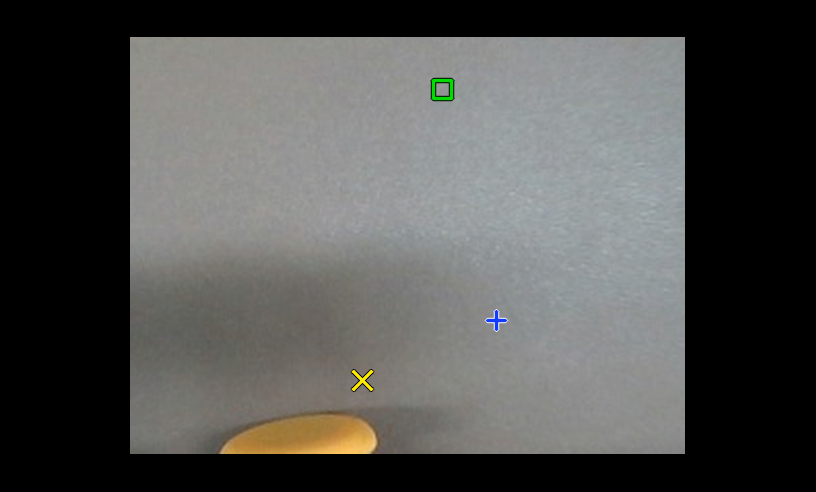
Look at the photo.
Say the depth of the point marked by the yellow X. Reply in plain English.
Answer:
Somewhere near 8.5 in.
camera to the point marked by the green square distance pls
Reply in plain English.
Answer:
8.6 in or so.
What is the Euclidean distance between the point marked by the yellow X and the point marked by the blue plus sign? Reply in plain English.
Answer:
Roughly 1.6 in.
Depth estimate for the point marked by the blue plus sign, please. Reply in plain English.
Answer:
That's 8.6 in.
